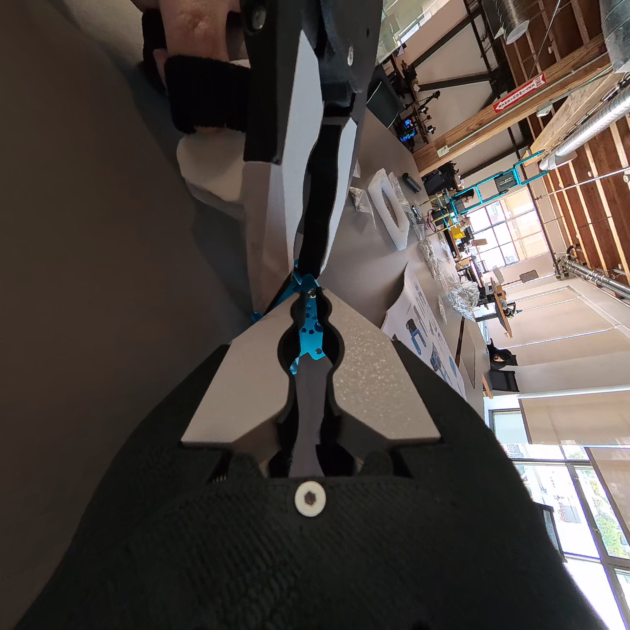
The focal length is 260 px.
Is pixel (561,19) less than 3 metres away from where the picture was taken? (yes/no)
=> No.
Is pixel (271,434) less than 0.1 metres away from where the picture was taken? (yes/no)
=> Yes.
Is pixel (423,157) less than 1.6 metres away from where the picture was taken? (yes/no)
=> No.
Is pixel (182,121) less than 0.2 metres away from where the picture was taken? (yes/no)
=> Yes.
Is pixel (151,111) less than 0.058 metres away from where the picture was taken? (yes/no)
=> No.
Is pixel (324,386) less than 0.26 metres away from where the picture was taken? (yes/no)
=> Yes.
